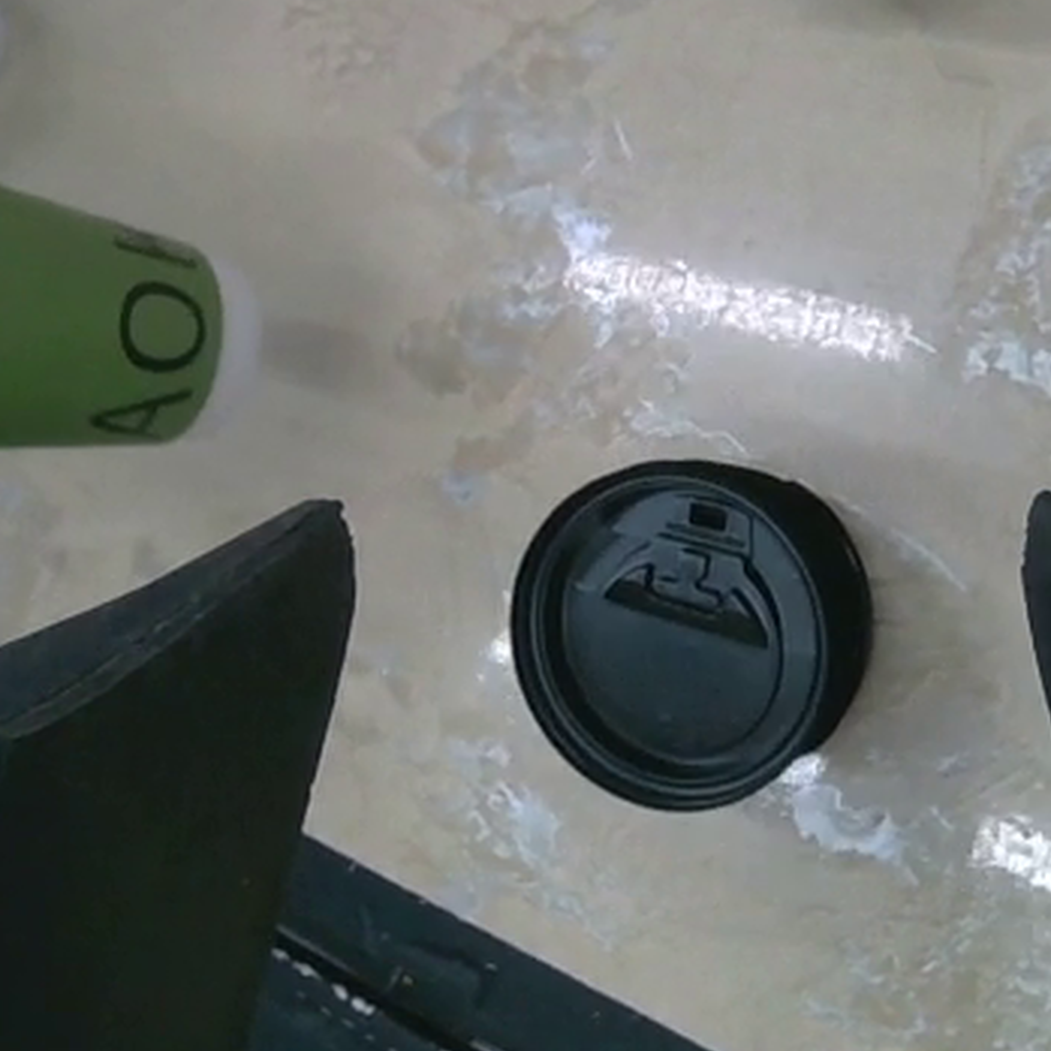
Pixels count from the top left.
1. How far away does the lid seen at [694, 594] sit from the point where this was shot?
0.326 metres
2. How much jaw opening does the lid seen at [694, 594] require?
0.100 metres
